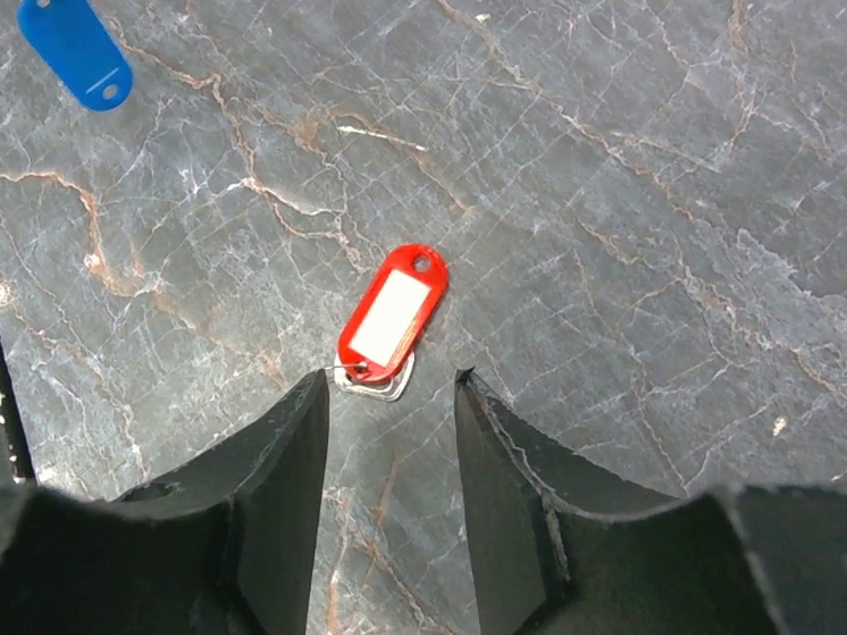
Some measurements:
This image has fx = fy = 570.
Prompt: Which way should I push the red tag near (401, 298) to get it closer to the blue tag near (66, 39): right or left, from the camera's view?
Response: left

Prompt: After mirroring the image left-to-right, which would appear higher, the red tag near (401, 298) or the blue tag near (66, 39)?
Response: the blue tag

